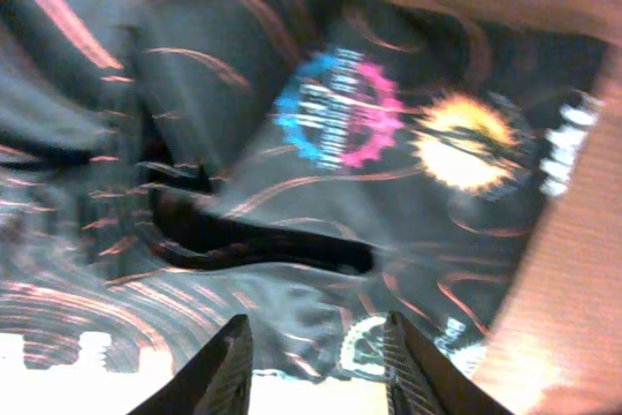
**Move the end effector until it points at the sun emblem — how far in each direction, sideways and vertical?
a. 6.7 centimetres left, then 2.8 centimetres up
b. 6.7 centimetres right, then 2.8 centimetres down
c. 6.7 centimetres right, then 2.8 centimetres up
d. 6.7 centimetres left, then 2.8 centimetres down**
c

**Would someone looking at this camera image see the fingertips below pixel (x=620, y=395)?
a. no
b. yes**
a

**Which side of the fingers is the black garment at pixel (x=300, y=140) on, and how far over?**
0.7 centimetres left

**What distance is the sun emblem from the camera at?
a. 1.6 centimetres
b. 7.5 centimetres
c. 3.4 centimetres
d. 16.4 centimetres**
d

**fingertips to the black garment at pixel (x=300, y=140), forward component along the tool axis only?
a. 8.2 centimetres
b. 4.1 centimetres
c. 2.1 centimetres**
a

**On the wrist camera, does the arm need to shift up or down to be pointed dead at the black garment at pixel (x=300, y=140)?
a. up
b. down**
a

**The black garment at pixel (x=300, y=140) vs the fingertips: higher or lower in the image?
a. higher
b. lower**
a

